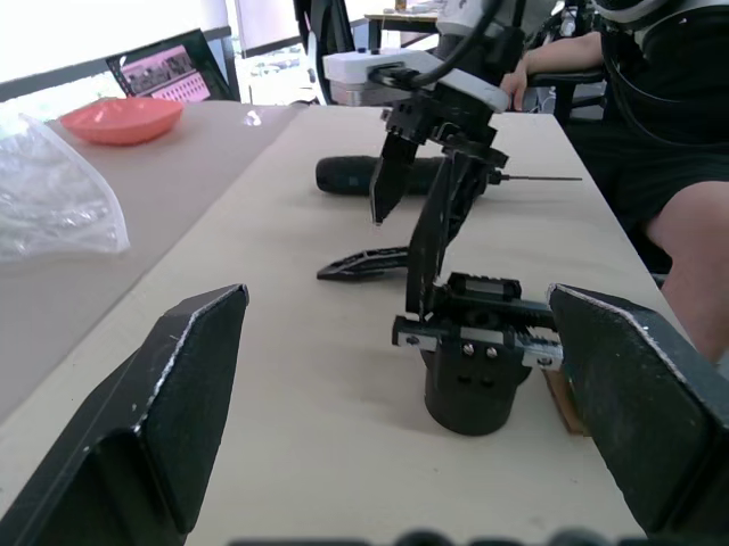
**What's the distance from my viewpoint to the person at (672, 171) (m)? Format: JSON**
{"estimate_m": 0.793}

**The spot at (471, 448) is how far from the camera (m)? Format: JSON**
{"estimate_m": 0.222}

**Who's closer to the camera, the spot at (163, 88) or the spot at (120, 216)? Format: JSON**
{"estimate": "spot at (120, 216)"}

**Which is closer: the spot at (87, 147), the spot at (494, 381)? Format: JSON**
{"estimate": "spot at (494, 381)"}

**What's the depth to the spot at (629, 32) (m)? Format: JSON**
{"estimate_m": 0.369}

